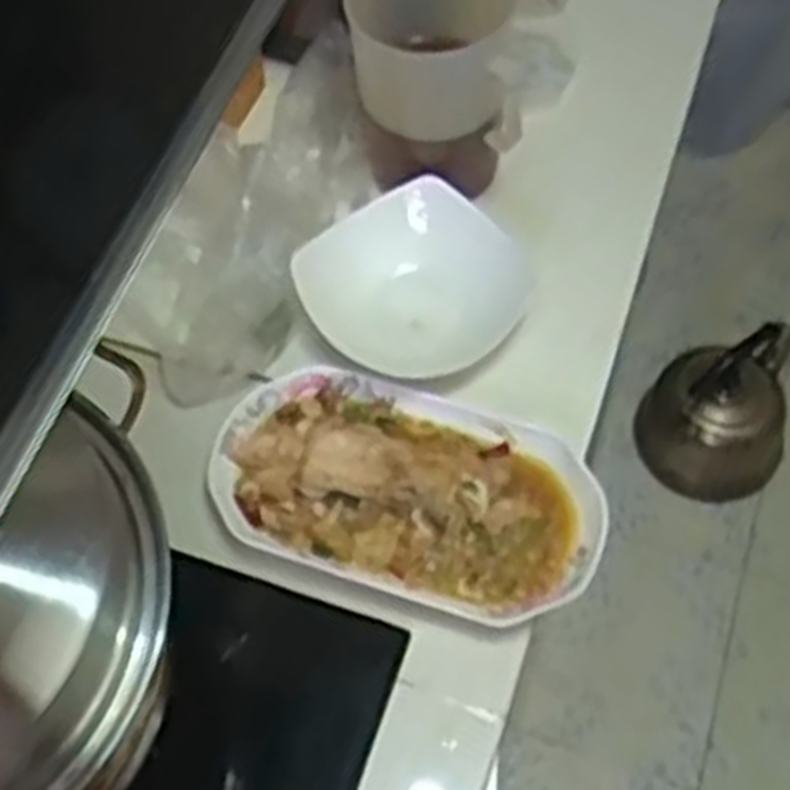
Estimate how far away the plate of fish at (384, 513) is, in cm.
93.4
